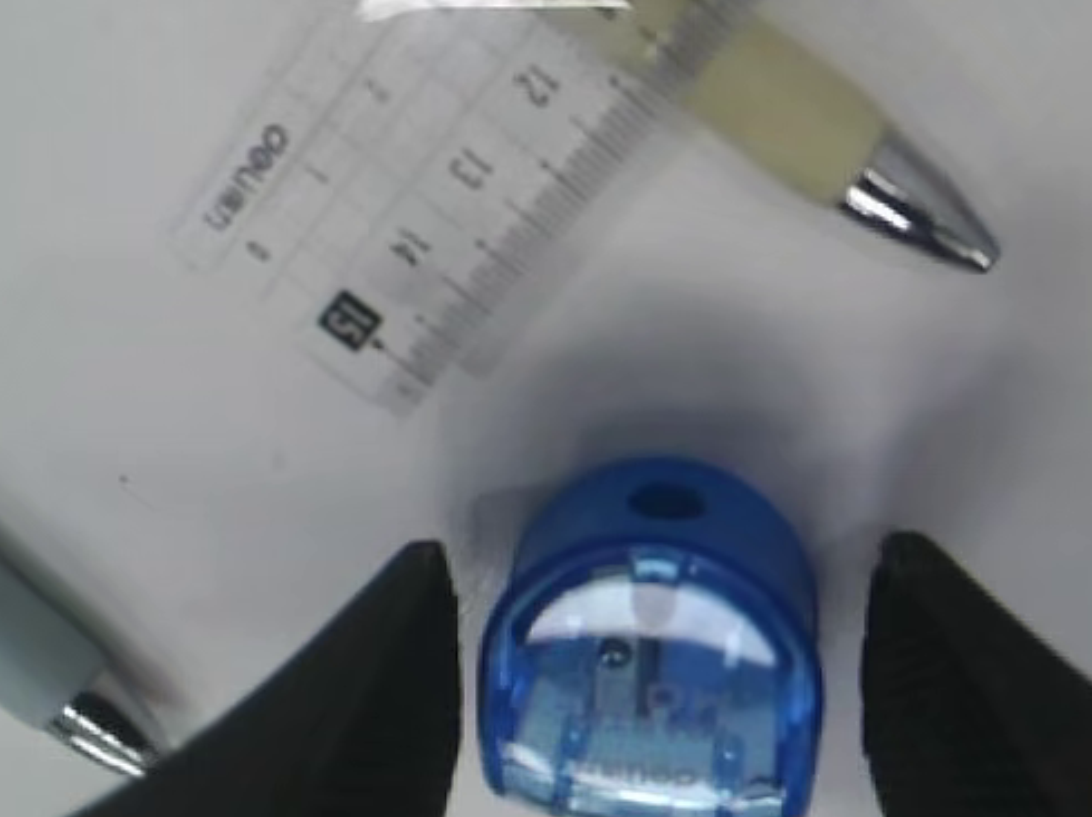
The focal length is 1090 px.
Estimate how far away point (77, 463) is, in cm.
13.1
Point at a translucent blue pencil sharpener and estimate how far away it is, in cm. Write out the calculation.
Pixel: (653, 657)
Opposite edges: (479, 646), (818, 646)
Size in the image = 818 - 479 = 339 px
True size ≈ 3.5 cm
Distance from the camera = focal length × true size / size in the image = 1090 × 3.5 / 339 = 11.3 cm
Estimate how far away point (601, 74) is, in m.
0.097
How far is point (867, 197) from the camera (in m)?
0.101
